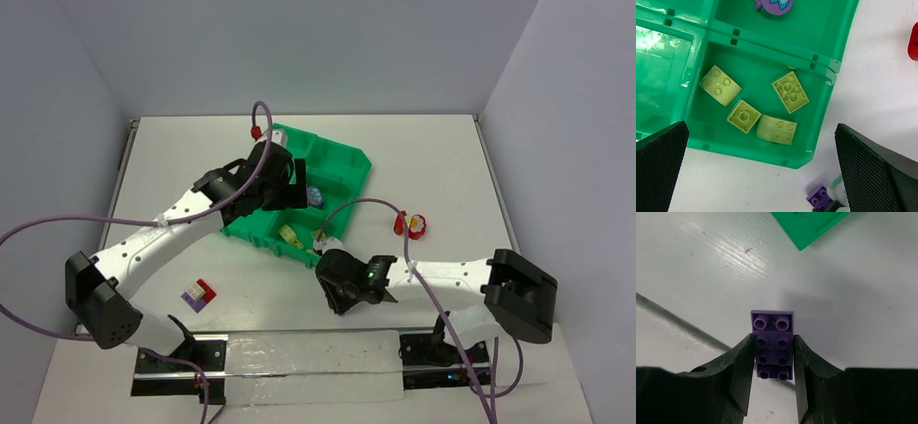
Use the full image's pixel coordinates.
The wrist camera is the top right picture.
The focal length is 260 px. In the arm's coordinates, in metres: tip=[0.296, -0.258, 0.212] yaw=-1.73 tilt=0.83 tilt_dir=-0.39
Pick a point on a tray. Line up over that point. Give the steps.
Tray: pixel (702, 25)
Going straight down, the gripper lands at: (732, 98)
Offset right in the image ≈ -0.034 m
Offset up in the image ≈ 0.076 m
Image right, in the arm's axes = (cos(yaw), sin(yaw)) = (cos(-1.73), sin(-1.73)) = (-0.159, -0.987)
Image up, in the arm's axes = (-sin(yaw), cos(yaw)) = (0.987, -0.159)
Move = offset right × image right + offset up × image up = -0.034 × (-0.159, -0.987) + 0.076 × (0.987, -0.159) = (0.080, 0.021) m
Goal = tip + move = (0.296, -0.258) + (0.080, 0.021) = (0.376, -0.237) m
Distance to move = √(0.080² + 0.021²) = 0.083 m
Already lined up (within 0.02 m)? 0.083 ≥ 0.02, so no
